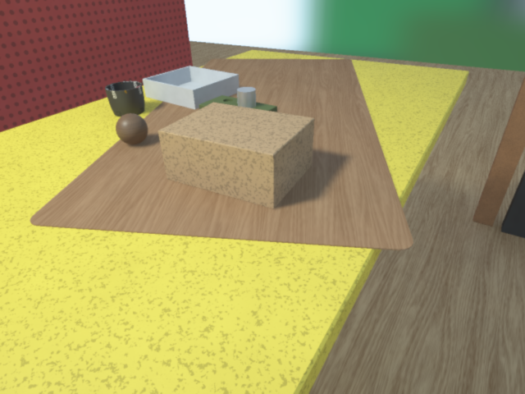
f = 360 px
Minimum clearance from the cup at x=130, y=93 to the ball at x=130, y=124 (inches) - 3.6 inches
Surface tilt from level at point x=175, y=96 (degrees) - 90°
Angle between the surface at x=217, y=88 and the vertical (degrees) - 0°
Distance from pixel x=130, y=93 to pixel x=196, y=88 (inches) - 3.9 inches
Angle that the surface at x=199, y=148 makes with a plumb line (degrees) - 0°
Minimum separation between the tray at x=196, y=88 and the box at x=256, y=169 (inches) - 5.9 inches
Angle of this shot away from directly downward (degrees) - 57°
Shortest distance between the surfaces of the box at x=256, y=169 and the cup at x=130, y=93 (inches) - 7.3 inches
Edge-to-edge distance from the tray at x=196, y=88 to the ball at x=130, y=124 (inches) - 4.8 inches
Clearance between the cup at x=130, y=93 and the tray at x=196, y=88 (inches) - 1.5 inches
